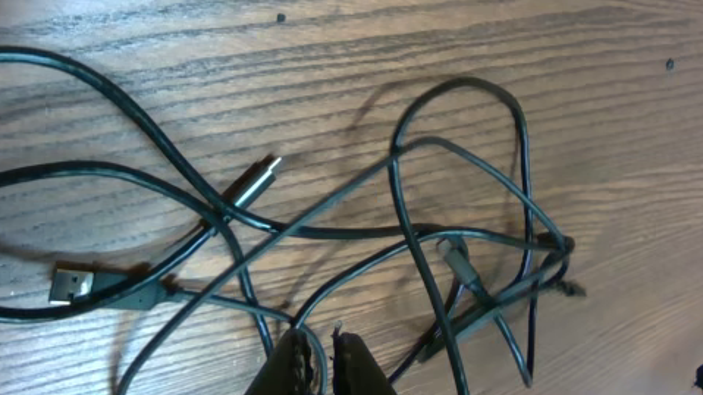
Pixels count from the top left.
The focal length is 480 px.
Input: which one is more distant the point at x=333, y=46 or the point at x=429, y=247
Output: the point at x=429, y=247
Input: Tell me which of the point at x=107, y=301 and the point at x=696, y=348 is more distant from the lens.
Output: the point at x=696, y=348
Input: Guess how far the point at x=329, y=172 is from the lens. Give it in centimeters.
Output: 22.4 cm
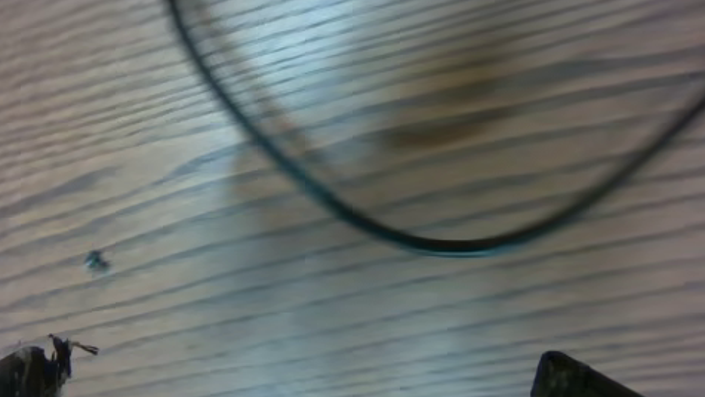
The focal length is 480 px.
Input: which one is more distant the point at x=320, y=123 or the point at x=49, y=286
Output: the point at x=49, y=286
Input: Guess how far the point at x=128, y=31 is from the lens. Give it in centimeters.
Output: 15.1 cm
